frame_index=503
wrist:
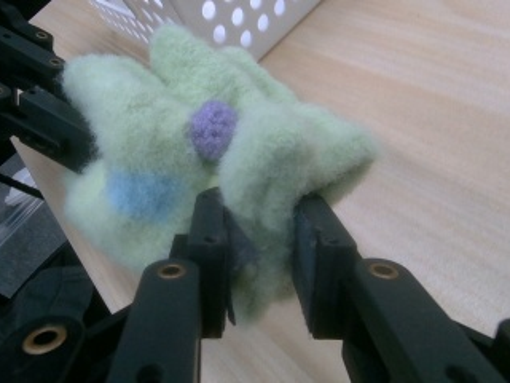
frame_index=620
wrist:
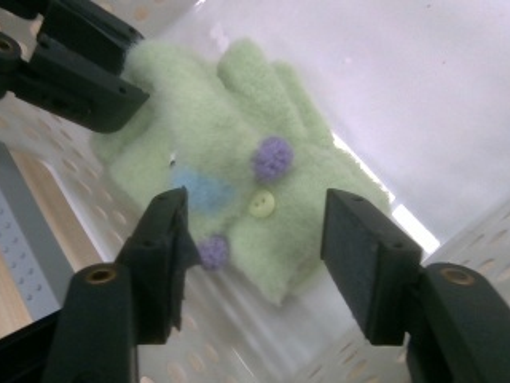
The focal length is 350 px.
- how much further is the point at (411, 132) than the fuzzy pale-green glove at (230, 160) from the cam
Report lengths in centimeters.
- 4.6cm
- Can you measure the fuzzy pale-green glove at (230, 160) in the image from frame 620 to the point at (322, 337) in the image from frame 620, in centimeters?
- 9.1cm
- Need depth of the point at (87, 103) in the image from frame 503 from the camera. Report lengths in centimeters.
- 10.4cm
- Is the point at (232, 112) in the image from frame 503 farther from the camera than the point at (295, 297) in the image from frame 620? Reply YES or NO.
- NO
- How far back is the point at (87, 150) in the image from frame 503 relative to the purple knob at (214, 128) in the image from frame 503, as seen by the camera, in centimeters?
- 2.6cm
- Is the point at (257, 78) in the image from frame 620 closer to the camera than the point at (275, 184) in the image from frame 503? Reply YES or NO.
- NO
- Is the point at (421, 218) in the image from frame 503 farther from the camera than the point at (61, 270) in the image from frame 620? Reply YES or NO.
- YES
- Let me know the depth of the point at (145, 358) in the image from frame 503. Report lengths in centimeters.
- 4.6cm
